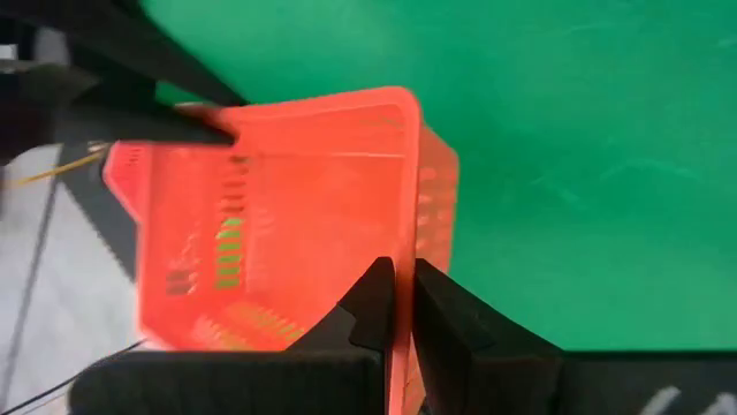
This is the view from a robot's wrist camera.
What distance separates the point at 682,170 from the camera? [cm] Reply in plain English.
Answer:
Seen from the camera, the point at 682,170 lies at a depth of 22.6 cm.
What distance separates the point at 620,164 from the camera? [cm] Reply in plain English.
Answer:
Seen from the camera, the point at 620,164 lies at a depth of 24.1 cm.
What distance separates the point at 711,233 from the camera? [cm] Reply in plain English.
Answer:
Seen from the camera, the point at 711,233 lies at a depth of 22.4 cm.
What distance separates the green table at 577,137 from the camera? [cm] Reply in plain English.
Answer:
Seen from the camera, the green table at 577,137 lies at a depth of 25.1 cm.
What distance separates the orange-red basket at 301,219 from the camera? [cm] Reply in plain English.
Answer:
Seen from the camera, the orange-red basket at 301,219 lies at a depth of 19.5 cm.
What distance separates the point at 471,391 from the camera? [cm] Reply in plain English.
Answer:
Seen from the camera, the point at 471,391 lies at a depth of 6.0 cm.
